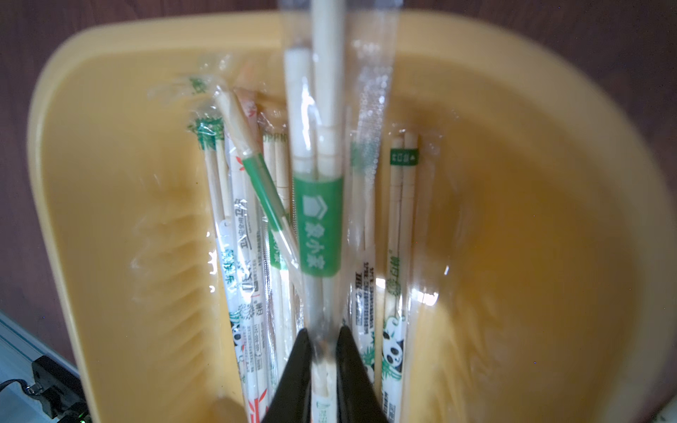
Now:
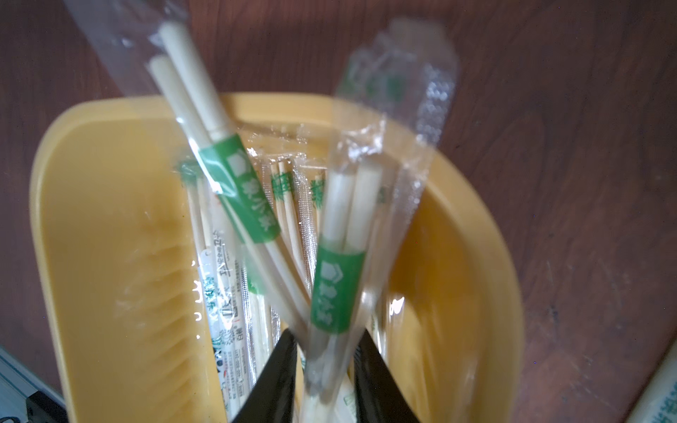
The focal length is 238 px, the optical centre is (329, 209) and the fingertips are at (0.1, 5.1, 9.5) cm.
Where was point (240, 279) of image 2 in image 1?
[261, 252]
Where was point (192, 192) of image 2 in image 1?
[210, 156]
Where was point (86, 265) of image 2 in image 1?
[93, 234]
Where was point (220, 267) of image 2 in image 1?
[241, 239]
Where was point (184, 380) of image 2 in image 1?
[197, 352]
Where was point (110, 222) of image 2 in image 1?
[117, 188]
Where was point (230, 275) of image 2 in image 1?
[251, 248]
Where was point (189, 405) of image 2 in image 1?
[202, 376]
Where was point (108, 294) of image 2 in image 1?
[117, 264]
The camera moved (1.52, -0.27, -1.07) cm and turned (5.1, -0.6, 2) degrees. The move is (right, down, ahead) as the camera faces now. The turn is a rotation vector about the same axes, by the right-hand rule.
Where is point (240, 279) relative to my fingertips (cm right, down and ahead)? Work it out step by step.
In image 1: (261, 252)
Lens distortion: small
With the camera's turn undone = (261, 252) rotated by (-5.1, 0.6, -2) degrees = (264, 276)
Parallax in x = 264 − 240 = 24 px
Pixels from centre = 264 − 329 = -65 px
Depth = (focal length × move right − pixels from centre × move ahead) / parallax = (238 × 1.52 − (-65) × (-1.07)) / 24 = (361.76 − 69.55) / 24 = 292.21 / 24 = 12.2 cm
Right of the camera ≈ -4.6 cm
Down from the camera ≈ 3.3 cm
From the fingertips = (right, down, depth) − fingertips = (-4.6, 3.3, 12.2) − (0.1, 5.1, 9.5) = (-4.7, -1.8, 2.7) cm
Between the fingers? no
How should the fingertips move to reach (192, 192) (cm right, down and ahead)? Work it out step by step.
In image 1: (210, 156)
Lens distortion: small
With the camera's turn undone = (210, 156) rotated by (-5.1, 0.6, -2) degrees = (213, 182)
Parallax in x = 213 − 192 = 21 px
Pixels from centre = 213 − 329 = -116 px
Depth = (focal length × move right − pixels from centre × move ahead) / parallax = (238 × 1.52 − (-116) × (-1.07)) / 21 = (361.76 − 124.12) / 21 = 237.64 / 21 = 11.3 cm
Right of the camera = (x − centre x) × depth / focal length = (192 − 329) × 11.3 / 238 = -6.5 cm
Down from the camera = (y − centre y) × depth / focal length = (192 − 209) × 11.3 / 238 = -0.8 cm
From the fingertips = (right, down, depth) − fingertips = (-6.5, -0.8, 11.3) − (0.1, 5.1, 9.5) = (-6.6, -5.9, 1.8) cm
Between the fingers? no
